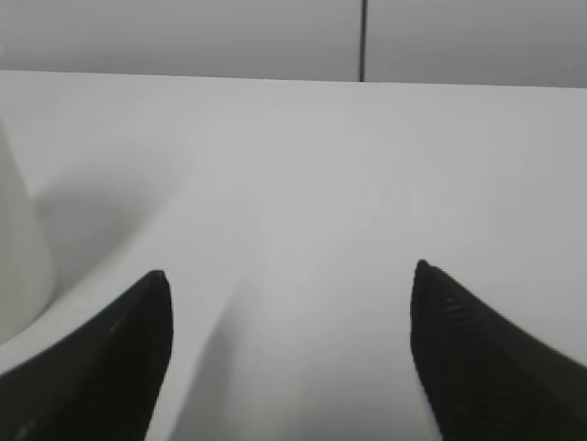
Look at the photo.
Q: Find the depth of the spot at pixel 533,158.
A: 23.6 centimeters
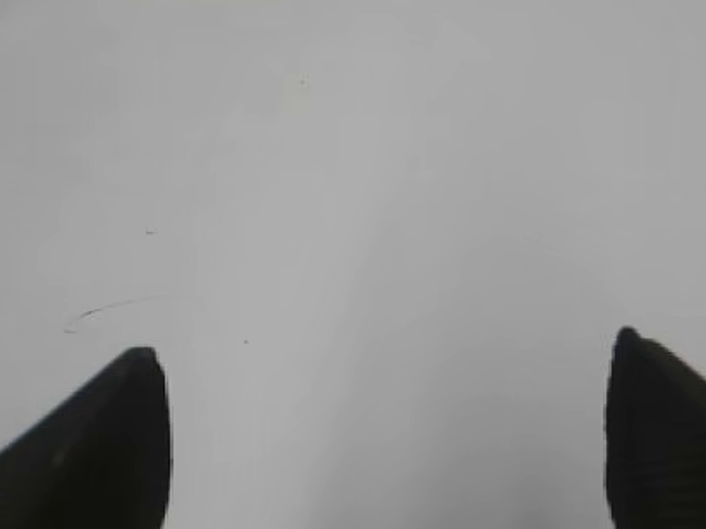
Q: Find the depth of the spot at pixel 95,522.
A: 9.5 centimeters
